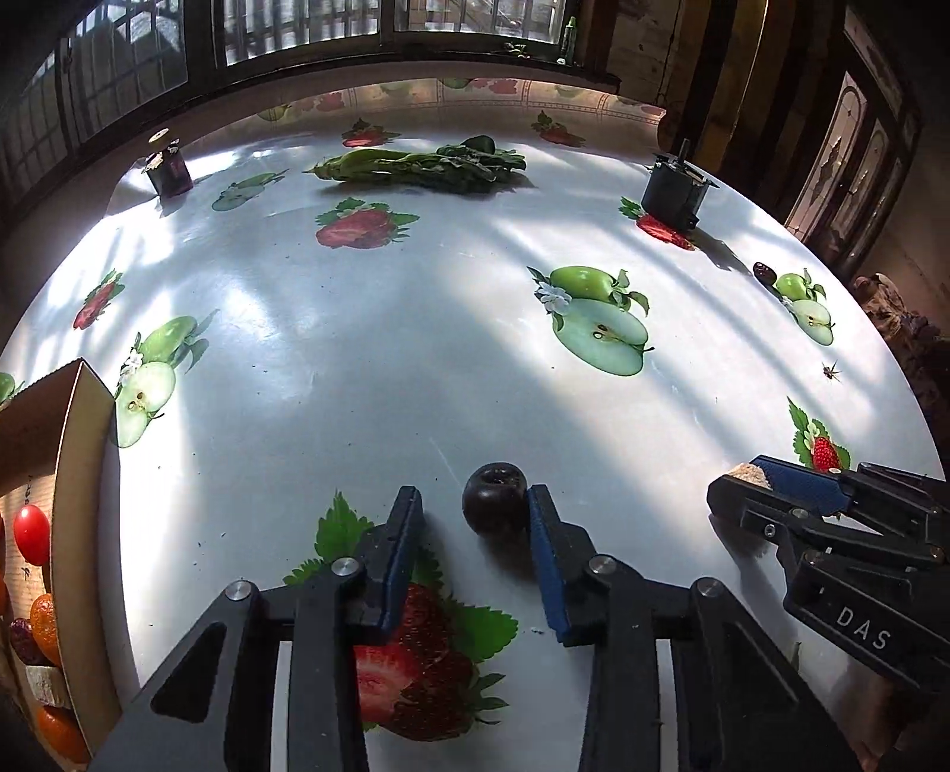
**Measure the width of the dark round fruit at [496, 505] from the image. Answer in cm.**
About 2.1 cm.

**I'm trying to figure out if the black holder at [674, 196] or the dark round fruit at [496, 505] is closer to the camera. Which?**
The dark round fruit.

